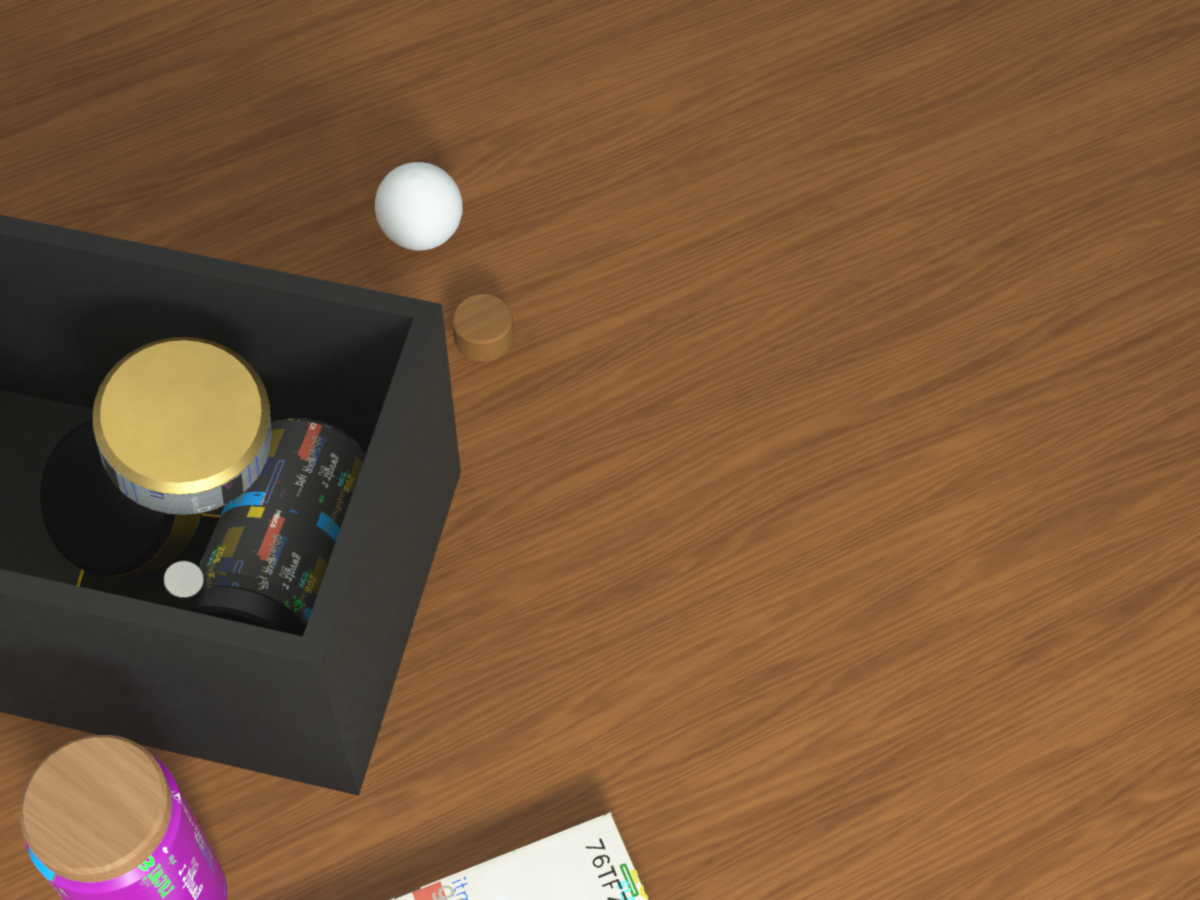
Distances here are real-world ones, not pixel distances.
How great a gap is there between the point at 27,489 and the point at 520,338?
0.979ft

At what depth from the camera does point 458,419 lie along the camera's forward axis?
3.559 feet

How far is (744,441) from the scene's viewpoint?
3.540 ft

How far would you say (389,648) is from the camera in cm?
96.8

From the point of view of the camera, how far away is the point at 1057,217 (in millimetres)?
1163

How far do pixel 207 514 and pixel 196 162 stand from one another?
0.262 meters

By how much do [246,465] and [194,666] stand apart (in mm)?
103

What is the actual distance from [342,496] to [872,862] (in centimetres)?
33.0

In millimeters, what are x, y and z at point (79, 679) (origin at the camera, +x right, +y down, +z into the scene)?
(-257, 113, 914)

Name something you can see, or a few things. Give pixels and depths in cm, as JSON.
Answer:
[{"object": "can", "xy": [182, 425], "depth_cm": 90.1}]

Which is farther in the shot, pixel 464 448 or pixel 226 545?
pixel 464 448

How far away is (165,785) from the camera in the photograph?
813 mm

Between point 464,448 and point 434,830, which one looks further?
point 464,448

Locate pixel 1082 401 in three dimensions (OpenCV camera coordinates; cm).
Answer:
(28.5, -2.9, 109.5)

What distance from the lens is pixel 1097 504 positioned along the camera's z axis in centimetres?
106.0

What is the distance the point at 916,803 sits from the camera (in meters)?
0.969

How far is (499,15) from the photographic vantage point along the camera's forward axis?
4.083 feet

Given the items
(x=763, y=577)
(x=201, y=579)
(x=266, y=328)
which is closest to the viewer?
(x=201, y=579)
